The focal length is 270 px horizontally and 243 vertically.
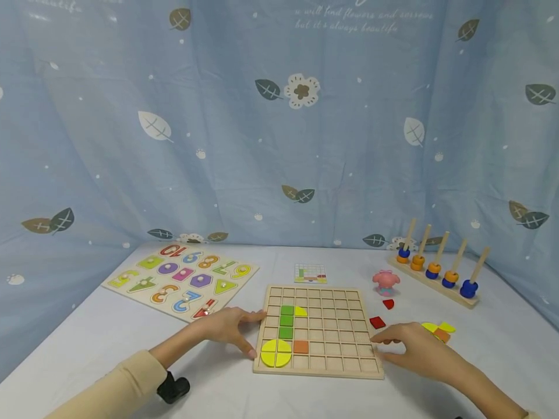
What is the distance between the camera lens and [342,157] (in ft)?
2.21

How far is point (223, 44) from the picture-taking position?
0.58 meters

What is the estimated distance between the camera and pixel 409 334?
1.327 feet

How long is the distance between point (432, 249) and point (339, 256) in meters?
0.28

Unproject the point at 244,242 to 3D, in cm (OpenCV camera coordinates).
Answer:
(-10.3, 10.9, 82.0)

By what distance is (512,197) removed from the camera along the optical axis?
607 millimetres

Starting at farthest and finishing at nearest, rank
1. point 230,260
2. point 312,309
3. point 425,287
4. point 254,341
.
point 230,260 > point 425,287 > point 312,309 > point 254,341

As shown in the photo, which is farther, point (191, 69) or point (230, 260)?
point (230, 260)

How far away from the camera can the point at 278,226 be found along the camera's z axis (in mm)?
782

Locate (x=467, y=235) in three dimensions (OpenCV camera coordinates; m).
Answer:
(0.531, 0.082, 0.733)

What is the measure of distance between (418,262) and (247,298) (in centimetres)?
44.1

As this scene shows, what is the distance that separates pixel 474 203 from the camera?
692 millimetres

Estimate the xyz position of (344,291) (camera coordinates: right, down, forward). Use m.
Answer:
(0.152, 0.213, 0.622)

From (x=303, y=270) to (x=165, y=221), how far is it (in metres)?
0.41

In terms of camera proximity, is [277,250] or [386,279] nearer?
[386,279]

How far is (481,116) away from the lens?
0.62 metres

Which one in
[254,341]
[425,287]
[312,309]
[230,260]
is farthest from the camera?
[230,260]

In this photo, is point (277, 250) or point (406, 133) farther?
point (277, 250)

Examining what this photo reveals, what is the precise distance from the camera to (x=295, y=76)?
59.6 centimetres

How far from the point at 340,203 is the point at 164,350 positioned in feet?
1.76

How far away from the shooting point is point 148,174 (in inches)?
26.57

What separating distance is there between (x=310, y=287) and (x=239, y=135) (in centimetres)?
44.1

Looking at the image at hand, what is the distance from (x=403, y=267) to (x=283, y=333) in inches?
14.98
